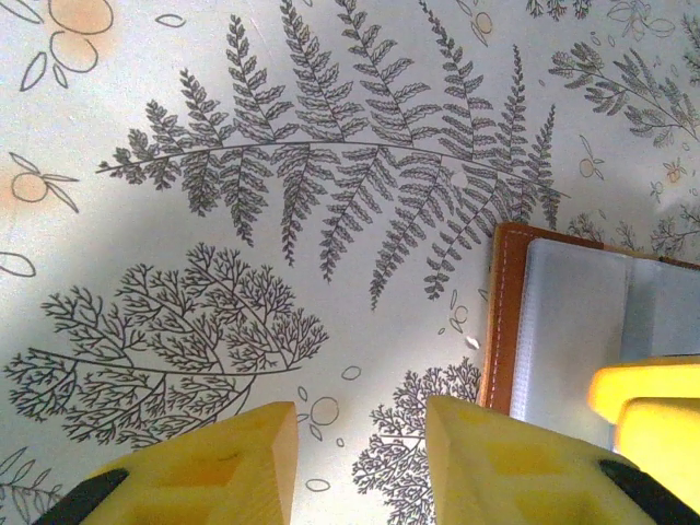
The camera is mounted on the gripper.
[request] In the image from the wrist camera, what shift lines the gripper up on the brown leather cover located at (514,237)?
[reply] Right 5.5 cm / up 1.4 cm.
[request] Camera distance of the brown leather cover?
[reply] 15.1 cm.
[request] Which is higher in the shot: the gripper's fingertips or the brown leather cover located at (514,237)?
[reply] The brown leather cover located at (514,237).
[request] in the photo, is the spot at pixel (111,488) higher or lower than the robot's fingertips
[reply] Lower.
